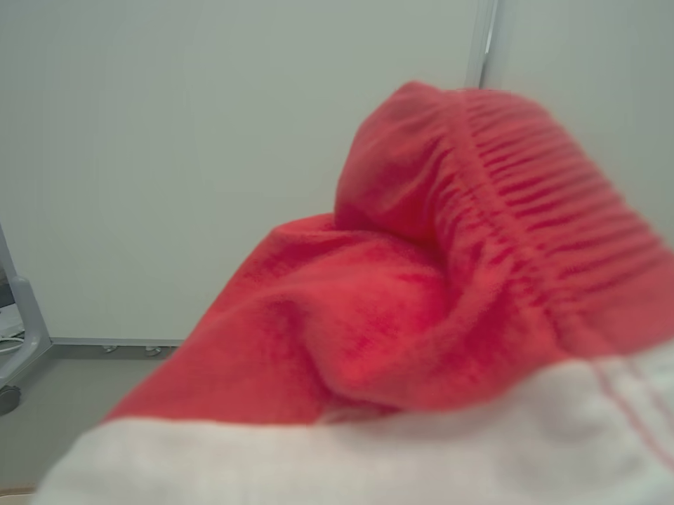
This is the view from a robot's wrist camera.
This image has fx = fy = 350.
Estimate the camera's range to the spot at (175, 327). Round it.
33 inches
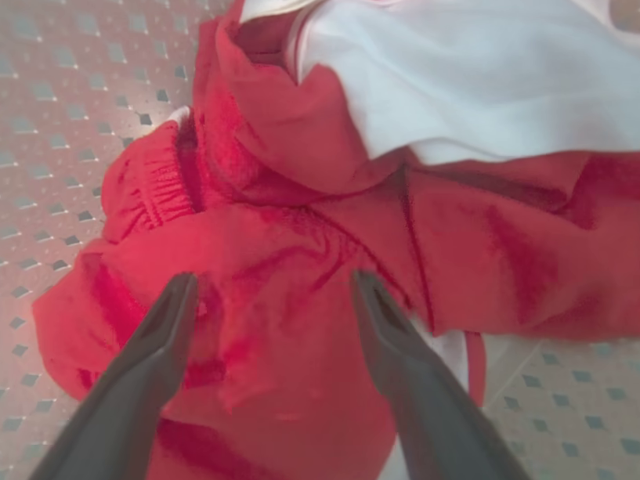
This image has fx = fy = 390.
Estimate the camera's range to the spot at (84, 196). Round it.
6 inches
